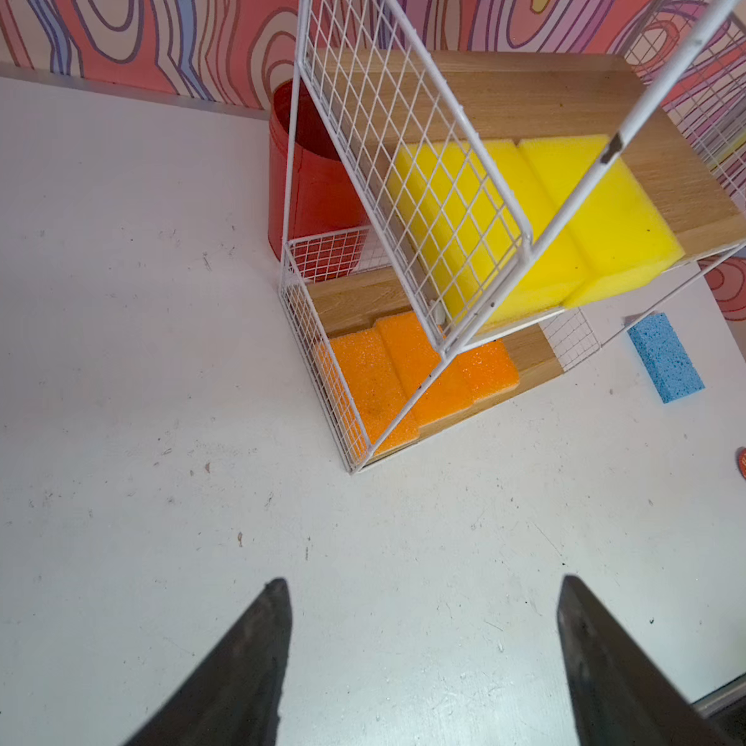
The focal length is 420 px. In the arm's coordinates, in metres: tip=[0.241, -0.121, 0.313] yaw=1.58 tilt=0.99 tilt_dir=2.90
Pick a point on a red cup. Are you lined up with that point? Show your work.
Red cup: at (327, 208)
Where the gripper would land if it went straight down: (291, 601)
Error right in the image: about -0.019 m, ignoring height (the point only appears right of the landing spot because of the viewpoint)
Error up in the image: about 0.300 m
Image right, in the arm's axes = (cos(yaw), sin(yaw)) = (cos(1.58), sin(1.58)) = (-0.009, 1.000)
Image up, in the arm's axes = (-sin(yaw), cos(yaw)) = (-1.000, -0.009)
Move = error right * image right + error up * image up = -0.019 * (-0.009, 1.000) + 0.300 * (-1.000, -0.009) = (-0.300, -0.022) m
New position = tip + move = (0.241, -0.121) + (-0.300, -0.022) = (-0.059, -0.143) m
Length of the move = sqrt((-0.300)^2 + (-0.022)^2) = 0.301 m
Lined up (within 0.02 m)? 0.301 >= 0.02, so no
